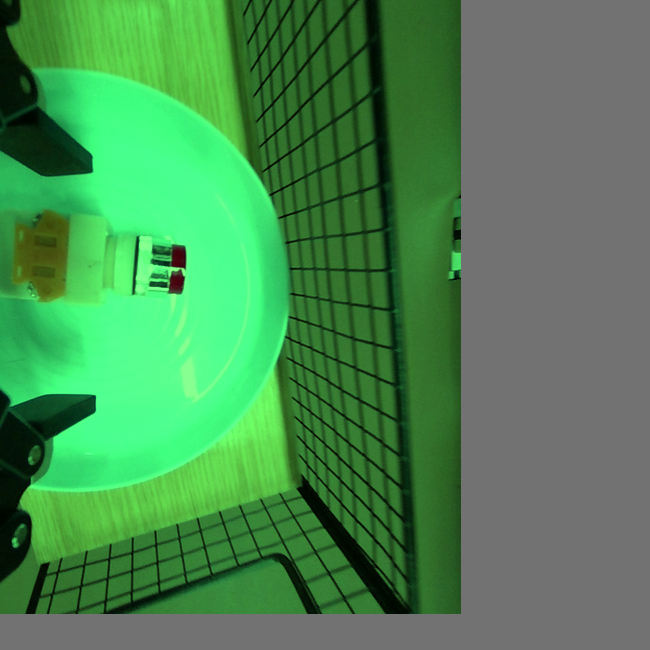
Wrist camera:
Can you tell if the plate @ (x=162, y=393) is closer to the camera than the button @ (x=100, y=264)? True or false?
False.
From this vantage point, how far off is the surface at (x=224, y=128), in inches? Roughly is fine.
Estimated at 9 in.
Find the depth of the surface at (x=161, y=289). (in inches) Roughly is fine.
Roughly 7 in from the viewpoint.
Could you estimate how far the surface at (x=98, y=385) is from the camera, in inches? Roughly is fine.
Looks like 8 in.
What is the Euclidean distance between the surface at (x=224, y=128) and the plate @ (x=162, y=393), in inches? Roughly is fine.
My estimate is 7 in.
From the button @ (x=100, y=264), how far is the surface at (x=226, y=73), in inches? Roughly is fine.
Somewhere around 6 in.
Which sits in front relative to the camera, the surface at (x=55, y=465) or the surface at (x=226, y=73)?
The surface at (x=55, y=465) is closer.
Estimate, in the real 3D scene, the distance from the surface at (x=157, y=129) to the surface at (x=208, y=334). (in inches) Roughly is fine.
Roughly 4 in in a straight line.
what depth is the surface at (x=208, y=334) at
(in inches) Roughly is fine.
About 8 in.
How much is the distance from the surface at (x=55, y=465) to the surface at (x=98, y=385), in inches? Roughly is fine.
Around 2 in, point to point.
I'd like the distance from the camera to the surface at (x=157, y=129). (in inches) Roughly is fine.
Estimated at 7 in.
